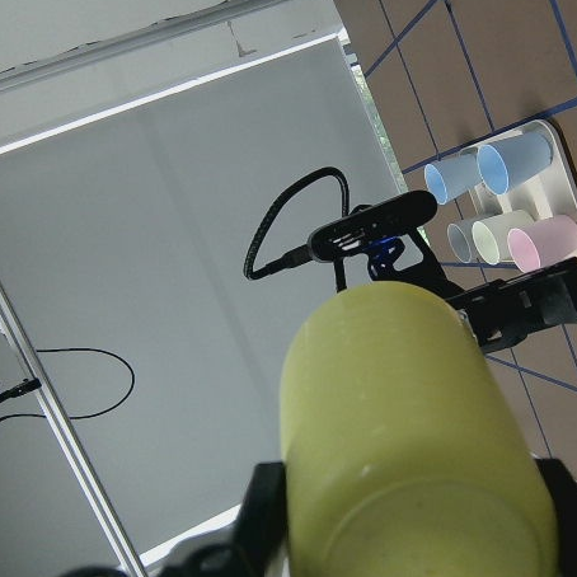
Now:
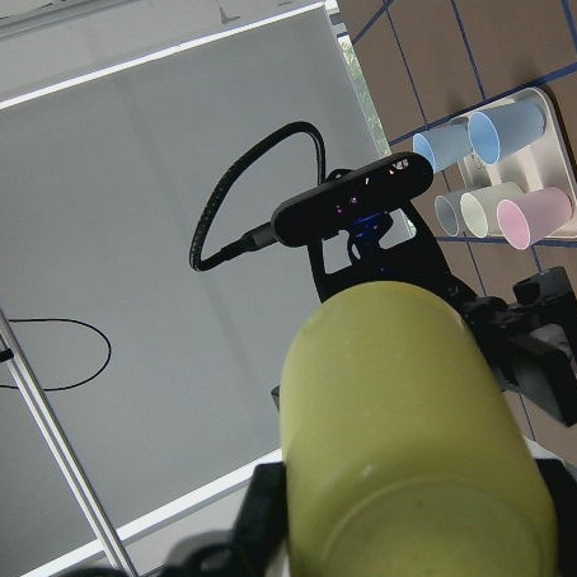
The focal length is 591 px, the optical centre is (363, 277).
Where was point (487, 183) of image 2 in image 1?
[498, 211]
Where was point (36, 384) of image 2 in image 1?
[62, 412]
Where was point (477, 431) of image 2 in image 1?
moved
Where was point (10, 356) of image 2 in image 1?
[38, 385]
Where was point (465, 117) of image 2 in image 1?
[475, 148]
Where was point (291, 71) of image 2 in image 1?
[306, 102]
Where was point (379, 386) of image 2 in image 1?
moved
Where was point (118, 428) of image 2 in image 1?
[141, 454]
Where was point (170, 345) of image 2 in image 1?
[191, 370]
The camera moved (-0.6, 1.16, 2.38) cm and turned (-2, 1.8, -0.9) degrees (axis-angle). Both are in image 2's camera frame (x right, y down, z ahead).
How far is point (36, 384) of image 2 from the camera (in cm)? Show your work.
Match in image 1: (62, 412)
Lens distortion: small
With the camera's turn undone = (62, 412) rotated by (2, -1.8, 0.9) degrees = (39, 388)
Parallax in y = 388 - 384 = 4 px, too small to triangulate
Depth ~ 117.7 cm
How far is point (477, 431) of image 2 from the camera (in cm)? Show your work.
Match in image 1: it moved, so can't triangulate
Depth ~ 12.8 cm
